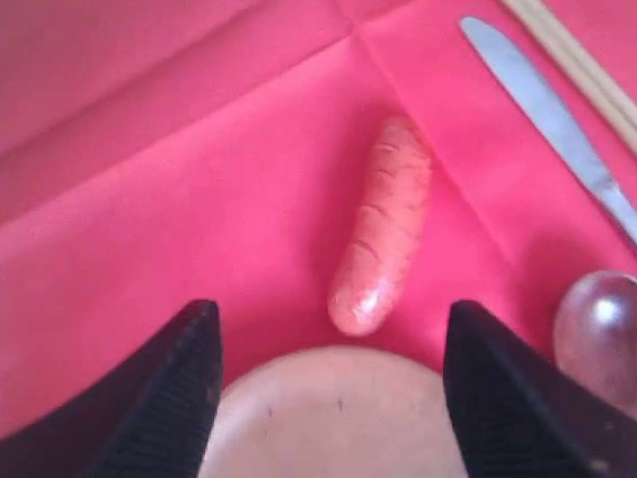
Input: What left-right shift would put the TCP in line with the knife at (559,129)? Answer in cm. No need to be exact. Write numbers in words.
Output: ten centimetres right
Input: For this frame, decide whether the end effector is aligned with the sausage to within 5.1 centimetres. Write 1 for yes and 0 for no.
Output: 1
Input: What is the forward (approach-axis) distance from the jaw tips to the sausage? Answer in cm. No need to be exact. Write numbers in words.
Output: ten centimetres
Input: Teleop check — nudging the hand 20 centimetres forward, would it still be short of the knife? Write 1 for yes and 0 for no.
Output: 0
